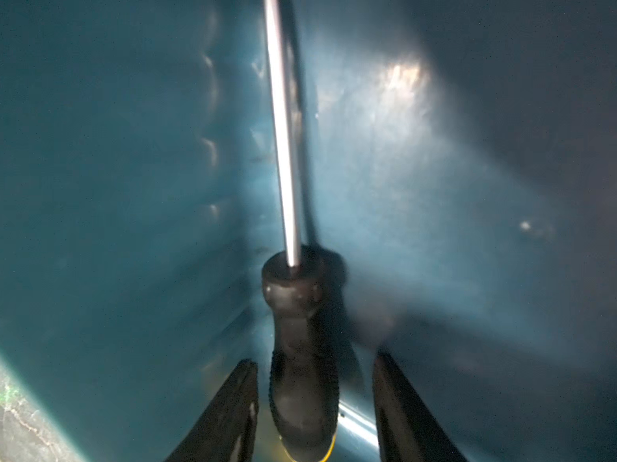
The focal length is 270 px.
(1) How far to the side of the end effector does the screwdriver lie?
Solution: Left 0.8cm.
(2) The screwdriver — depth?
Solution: 8.9cm.
